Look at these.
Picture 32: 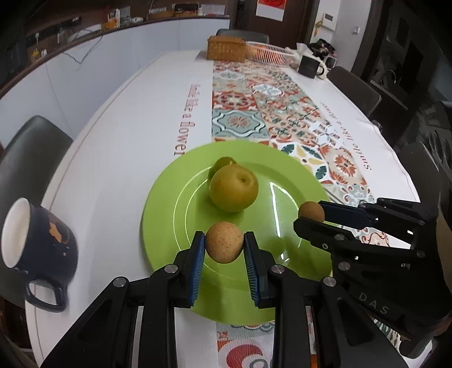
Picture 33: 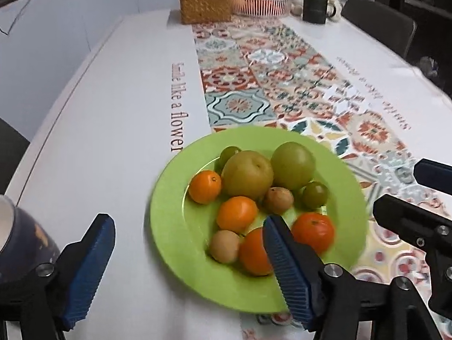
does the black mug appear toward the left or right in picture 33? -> right
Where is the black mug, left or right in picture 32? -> right
